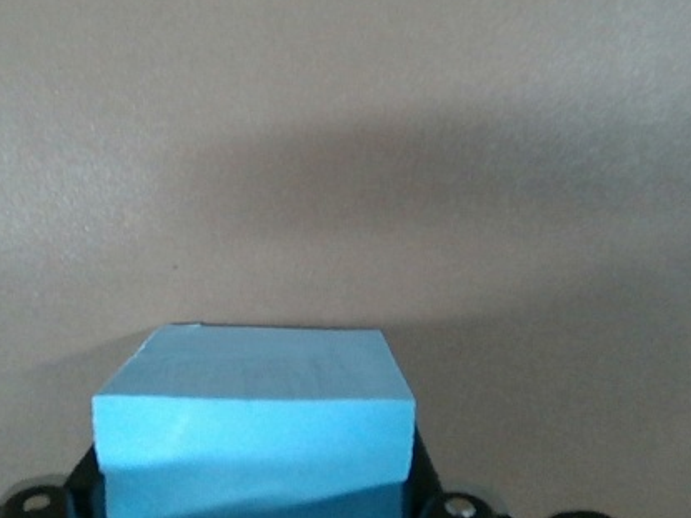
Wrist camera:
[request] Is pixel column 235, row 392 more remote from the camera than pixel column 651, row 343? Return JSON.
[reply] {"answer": false}
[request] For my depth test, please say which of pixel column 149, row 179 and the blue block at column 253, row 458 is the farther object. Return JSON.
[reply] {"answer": "pixel column 149, row 179"}
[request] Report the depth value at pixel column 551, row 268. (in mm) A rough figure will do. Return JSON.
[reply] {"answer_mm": 189}
